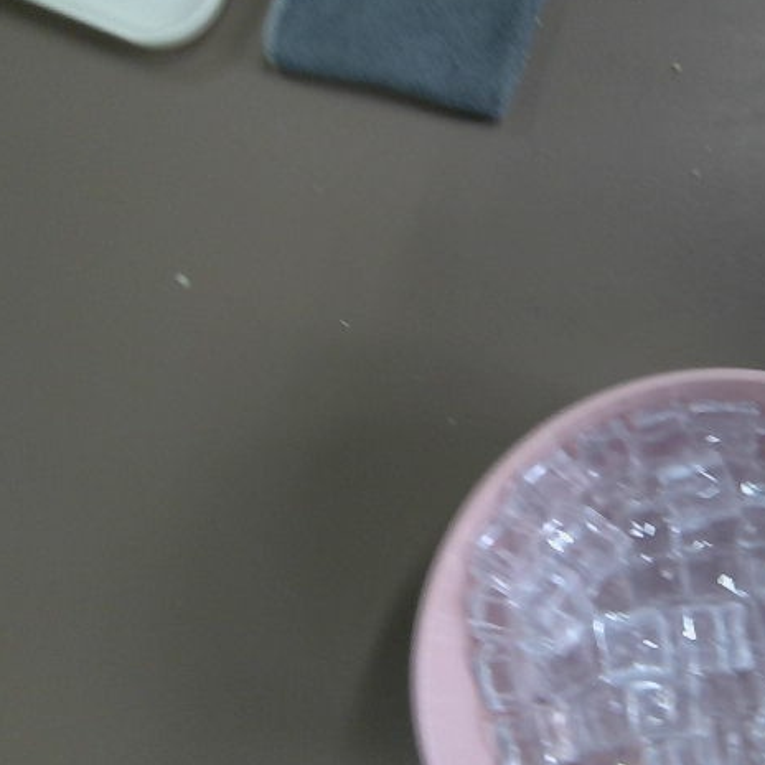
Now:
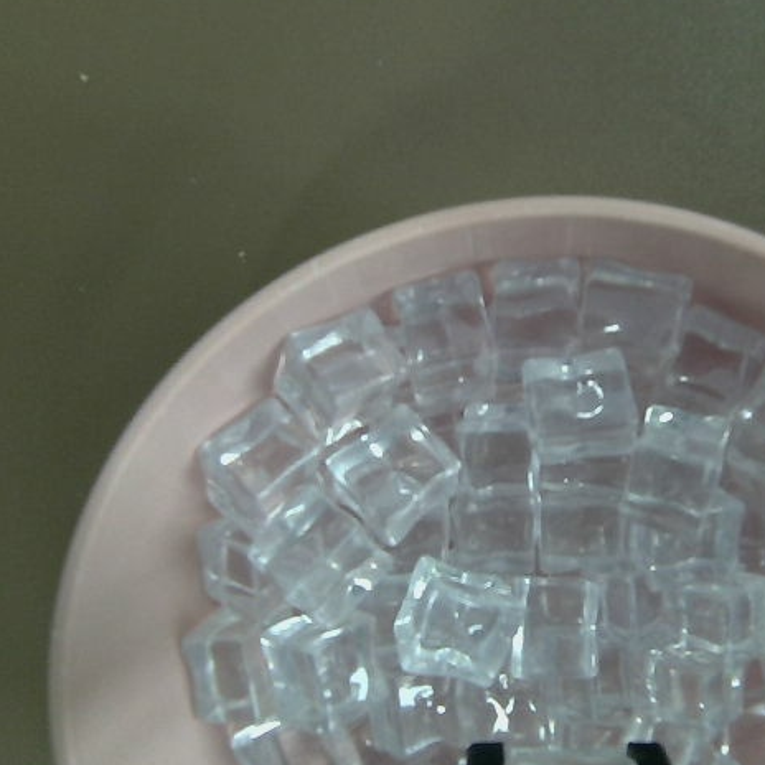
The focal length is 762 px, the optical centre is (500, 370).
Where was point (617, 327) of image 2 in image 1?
[714, 437]
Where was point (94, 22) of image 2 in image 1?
[348, 292]
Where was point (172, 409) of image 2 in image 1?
[463, 518]
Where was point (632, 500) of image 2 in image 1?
[745, 546]
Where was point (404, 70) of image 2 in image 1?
[545, 293]
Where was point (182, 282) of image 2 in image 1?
[415, 449]
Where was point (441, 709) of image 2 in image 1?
[636, 717]
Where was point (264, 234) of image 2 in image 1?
[466, 410]
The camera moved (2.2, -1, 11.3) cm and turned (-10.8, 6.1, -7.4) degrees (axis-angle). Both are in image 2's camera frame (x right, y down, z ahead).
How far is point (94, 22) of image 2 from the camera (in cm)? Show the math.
Same point in image 1: (348, 292)
Lens distortion: small
With the camera's turn undone = (348, 292) rotated by (10.8, -6.1, 7.4) degrees = (275, 112)
Shift in x = 275 - 94 = 181 px
Pixels from centre = 275 - 500 = -225 px
Depth = (focal length · move right - pixels from centre · move ahead) / shift = (762 · 2.2 - (-225) · 11.3) / 181 = (1676.4 - (-2542.5)) / 181 = 4218.9 / 181 = 23.3 cm
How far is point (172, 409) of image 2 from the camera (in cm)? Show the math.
Same point in image 1: (463, 518)
Lens distortion: small
With the camera's turn undone = (463, 518) rotated by (10.8, -6.1, 7.4) degrees = (373, 363)
Shift in x = 373 - 172 = 201 px
Pixels from centre = 373 - 500 = -127 px
Depth = (focal length · move right - pixels from centre · move ahead) / shift = (762 · 2.2 - (-127) · 11.3) / 201 = (1676.4 - (-1435.1)) / 201 = 3111.5 / 201 = 15.5 cm
